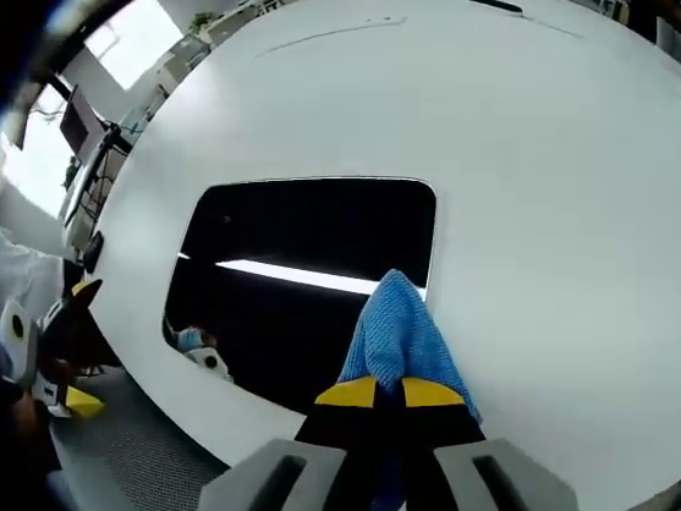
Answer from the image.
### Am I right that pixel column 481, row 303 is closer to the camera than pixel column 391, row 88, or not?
yep

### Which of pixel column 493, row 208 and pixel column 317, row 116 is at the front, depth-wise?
pixel column 493, row 208

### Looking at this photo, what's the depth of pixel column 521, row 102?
approximately 156 millimeters

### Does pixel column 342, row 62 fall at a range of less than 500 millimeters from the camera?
yep

